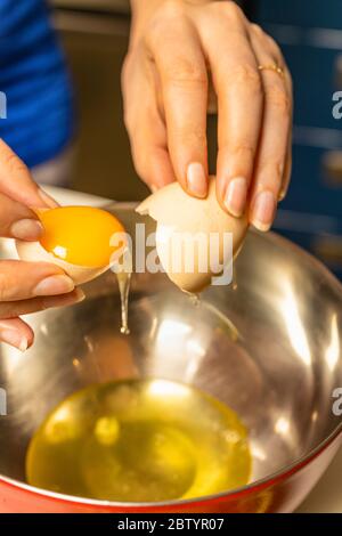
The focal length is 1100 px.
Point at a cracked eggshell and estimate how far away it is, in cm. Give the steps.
Position in the image: (192, 224)
Opposite edges: (165, 186), (217, 275)
Apparent span = √((217 - 165)² + (275 - 186)²) = 103 px
Actual span ≈ 4.5 cm
Distance from the camera = focal length · actual span / apparent span = 1100 · 4.5 / 103 = 48.1 cm
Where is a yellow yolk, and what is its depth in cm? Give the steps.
Position in the image: (81, 235)
Opposite edges: (42, 225), (122, 243)
Apparent span = √((122 - 42)² + (243 - 225)²) = 82 px
Actual span ≈ 3.5 cm
Distance from the camera = focal length · actual span / apparent span = 1100 · 3.5 / 82 = 47.0 cm
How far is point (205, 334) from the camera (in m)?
0.55
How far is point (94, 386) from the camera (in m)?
0.54
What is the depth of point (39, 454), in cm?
49.9
